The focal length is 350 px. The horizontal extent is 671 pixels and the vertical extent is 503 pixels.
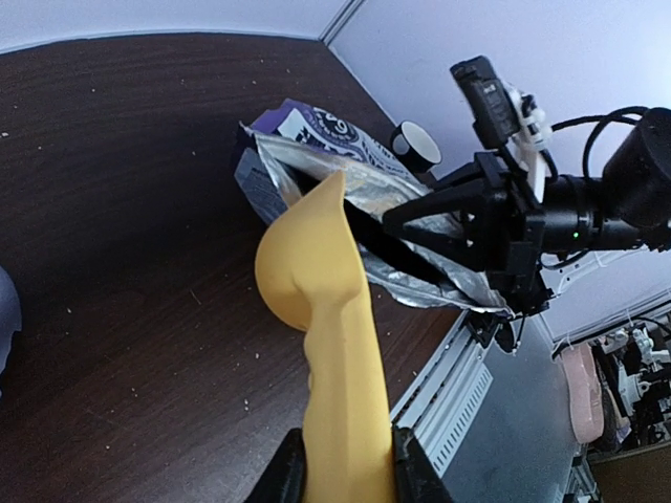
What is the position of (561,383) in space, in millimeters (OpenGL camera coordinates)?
(543, -303, -737)

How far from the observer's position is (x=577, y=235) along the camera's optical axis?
0.207 m

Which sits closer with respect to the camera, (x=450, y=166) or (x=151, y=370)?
(x=151, y=370)

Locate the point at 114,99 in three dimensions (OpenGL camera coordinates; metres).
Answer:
(-0.308, 0.218, -0.370)

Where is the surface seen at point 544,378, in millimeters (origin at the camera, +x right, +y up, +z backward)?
(456, -266, -688)

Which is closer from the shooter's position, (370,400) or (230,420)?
(370,400)

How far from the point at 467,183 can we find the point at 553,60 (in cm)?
61.3

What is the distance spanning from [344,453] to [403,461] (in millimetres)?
15

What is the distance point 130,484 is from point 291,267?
263 mm

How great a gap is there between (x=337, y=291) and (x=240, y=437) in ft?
0.856

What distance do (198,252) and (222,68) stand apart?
36.4 cm

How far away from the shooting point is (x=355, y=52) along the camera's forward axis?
0.820m

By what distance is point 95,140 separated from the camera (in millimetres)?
334

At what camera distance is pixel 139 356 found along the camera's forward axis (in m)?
0.278

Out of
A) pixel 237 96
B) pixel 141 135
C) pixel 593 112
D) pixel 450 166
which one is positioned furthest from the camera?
pixel 450 166

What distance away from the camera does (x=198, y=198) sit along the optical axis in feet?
1.283

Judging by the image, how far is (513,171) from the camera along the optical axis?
21.5 cm

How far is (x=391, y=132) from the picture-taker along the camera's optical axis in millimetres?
749

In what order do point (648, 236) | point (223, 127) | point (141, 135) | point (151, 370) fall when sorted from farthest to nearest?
point (223, 127), point (141, 135), point (151, 370), point (648, 236)

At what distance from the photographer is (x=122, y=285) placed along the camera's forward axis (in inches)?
11.63

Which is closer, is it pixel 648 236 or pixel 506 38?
pixel 648 236

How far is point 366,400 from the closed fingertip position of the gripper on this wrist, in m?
0.020

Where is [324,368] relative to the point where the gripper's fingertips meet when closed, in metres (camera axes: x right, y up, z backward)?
(-0.007, 0.024, -0.002)

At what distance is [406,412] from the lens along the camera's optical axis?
429 mm

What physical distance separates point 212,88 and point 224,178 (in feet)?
0.609

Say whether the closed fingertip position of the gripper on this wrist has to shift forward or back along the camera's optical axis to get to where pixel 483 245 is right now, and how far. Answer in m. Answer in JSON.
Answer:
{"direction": "forward", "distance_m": 0.134}

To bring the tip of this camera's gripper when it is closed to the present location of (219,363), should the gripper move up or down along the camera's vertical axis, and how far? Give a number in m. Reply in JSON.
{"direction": "down", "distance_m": 0.047}
